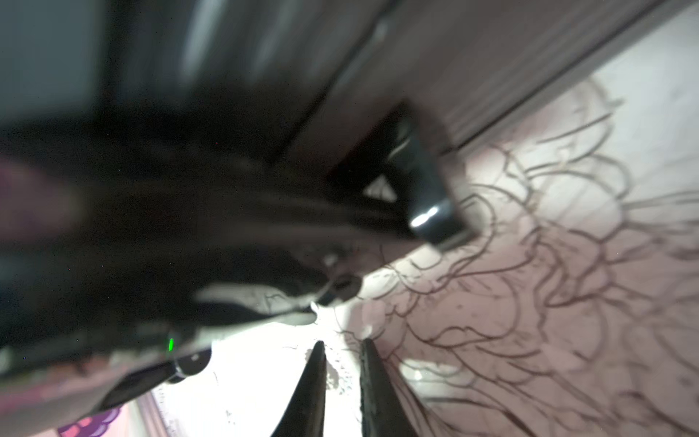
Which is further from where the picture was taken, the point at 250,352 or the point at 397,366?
the point at 250,352

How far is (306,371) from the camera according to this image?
0.253 ft

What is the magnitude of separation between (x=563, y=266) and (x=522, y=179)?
0.074 feet

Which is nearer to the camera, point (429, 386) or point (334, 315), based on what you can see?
point (429, 386)

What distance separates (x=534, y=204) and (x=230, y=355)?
196 mm

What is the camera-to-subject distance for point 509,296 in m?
0.07

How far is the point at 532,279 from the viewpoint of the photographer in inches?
2.56

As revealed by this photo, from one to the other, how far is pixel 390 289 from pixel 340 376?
0.05 metres

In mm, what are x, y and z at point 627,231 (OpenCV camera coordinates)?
(63, 4, 54)

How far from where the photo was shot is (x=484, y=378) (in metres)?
0.07

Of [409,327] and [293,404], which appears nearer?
[293,404]

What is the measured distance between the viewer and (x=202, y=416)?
0.683 feet

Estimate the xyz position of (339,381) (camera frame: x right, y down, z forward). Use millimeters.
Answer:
(-1, 68, 107)

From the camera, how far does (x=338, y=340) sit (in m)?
0.11

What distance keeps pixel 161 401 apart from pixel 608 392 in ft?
1.31

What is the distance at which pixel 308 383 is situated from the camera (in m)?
0.07

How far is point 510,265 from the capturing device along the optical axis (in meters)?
0.07

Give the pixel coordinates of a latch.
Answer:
[427,212]
